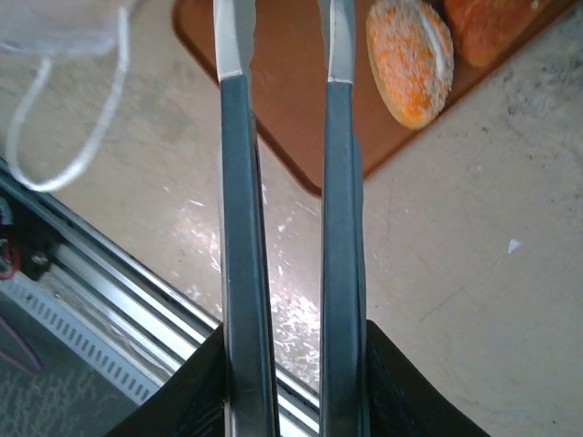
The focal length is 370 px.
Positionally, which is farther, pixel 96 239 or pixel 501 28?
pixel 96 239

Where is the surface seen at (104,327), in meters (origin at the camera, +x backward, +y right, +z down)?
(-0.444, -0.228, 0.132)

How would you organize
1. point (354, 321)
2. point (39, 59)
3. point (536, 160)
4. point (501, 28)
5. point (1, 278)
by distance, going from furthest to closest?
point (1, 278), point (39, 59), point (536, 160), point (501, 28), point (354, 321)

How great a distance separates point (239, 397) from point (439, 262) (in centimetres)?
30.7

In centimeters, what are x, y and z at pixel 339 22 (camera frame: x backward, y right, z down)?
(-9.6, 1.3, -5.2)

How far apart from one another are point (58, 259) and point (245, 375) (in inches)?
18.52

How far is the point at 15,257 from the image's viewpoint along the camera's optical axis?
454 millimetres

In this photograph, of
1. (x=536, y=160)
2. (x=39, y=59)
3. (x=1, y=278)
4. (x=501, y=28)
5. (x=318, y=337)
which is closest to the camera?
(x=501, y=28)

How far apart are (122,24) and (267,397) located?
0.449 meters

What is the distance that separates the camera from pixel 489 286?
335mm

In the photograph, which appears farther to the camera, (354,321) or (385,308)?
(385,308)

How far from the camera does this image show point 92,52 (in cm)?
41.2

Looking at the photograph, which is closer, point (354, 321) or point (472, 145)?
point (354, 321)

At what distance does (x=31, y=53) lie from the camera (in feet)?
1.418

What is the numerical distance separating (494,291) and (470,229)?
6.2cm

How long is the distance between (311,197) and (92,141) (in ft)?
0.880

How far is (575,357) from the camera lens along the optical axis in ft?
1.061

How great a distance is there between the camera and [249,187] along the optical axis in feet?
0.278

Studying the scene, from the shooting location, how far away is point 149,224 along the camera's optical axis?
416 millimetres

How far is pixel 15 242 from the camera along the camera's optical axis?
17.87 inches

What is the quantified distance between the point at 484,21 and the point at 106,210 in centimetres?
42.2

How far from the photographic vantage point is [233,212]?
84mm

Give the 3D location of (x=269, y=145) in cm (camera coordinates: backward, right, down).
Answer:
(-36.4, -2.2, -7.3)
